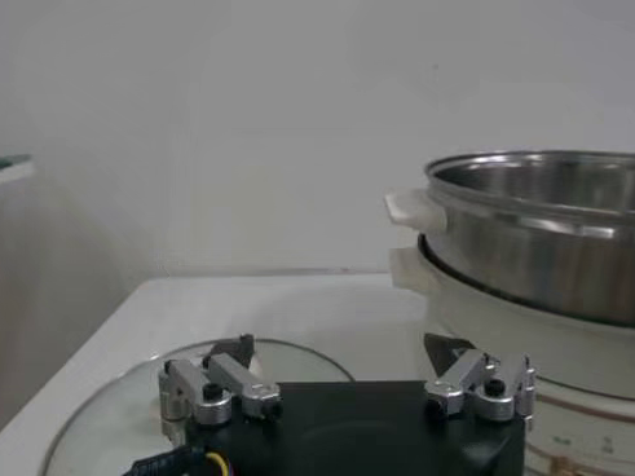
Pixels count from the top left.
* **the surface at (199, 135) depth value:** 655mm
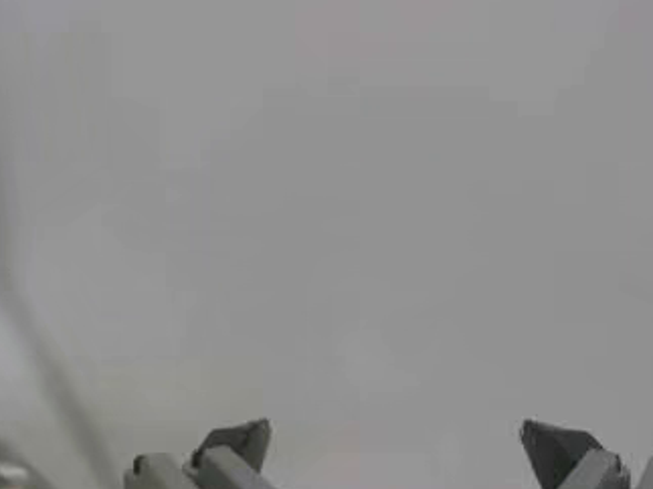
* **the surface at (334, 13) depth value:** 436mm
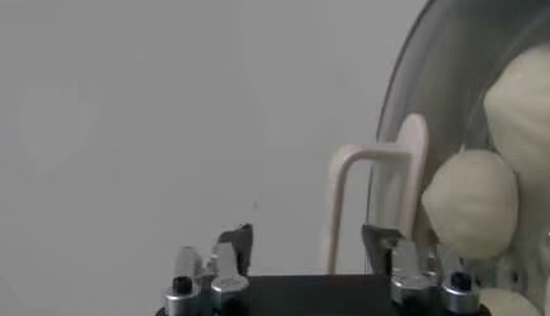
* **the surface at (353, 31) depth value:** 508mm
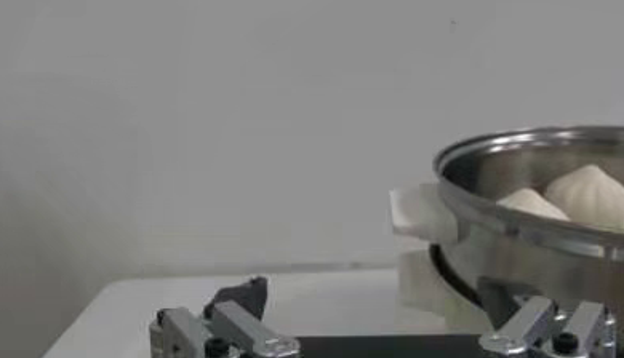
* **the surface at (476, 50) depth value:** 641mm
